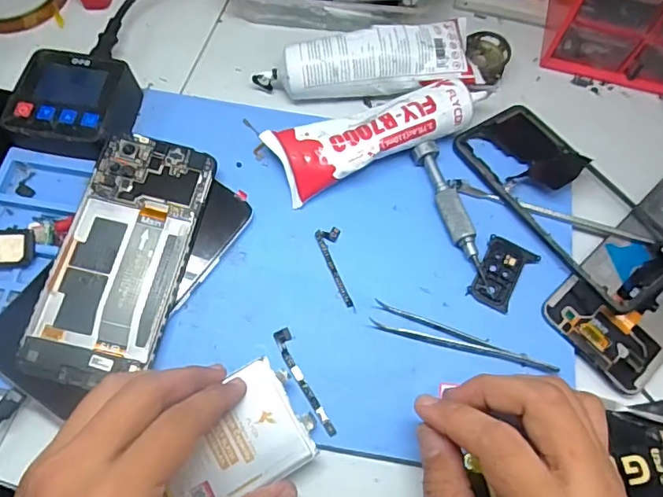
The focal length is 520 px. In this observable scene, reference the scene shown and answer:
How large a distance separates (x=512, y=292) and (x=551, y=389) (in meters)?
0.10

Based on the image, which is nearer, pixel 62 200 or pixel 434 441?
pixel 434 441

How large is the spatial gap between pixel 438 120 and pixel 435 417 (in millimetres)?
196

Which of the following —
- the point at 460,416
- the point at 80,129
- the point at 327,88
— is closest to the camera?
the point at 460,416

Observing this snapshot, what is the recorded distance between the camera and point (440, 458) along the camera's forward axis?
0.25 meters

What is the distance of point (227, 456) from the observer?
27.6 centimetres

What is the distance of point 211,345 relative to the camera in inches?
12.26

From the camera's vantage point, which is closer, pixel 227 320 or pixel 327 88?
pixel 227 320

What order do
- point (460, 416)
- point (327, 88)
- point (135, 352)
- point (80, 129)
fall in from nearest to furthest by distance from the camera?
1. point (460, 416)
2. point (135, 352)
3. point (80, 129)
4. point (327, 88)

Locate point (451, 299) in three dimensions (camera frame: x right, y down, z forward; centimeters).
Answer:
(7.6, 3.2, 32.7)

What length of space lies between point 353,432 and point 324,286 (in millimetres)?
89

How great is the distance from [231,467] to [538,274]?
219mm

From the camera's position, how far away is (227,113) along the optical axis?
0.38 meters

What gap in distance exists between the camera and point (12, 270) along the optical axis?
1.053 feet

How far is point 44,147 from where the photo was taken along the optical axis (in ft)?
1.11

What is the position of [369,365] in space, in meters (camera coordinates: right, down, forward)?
(0.023, 0.070, 0.309)

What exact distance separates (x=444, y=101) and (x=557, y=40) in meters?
0.12

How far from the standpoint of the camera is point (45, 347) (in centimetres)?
28.8

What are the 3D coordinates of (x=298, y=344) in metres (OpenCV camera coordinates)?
(-0.020, 0.058, 0.313)

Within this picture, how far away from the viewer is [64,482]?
205 mm

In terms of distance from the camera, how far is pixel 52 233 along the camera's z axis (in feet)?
1.09

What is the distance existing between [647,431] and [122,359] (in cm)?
30.8
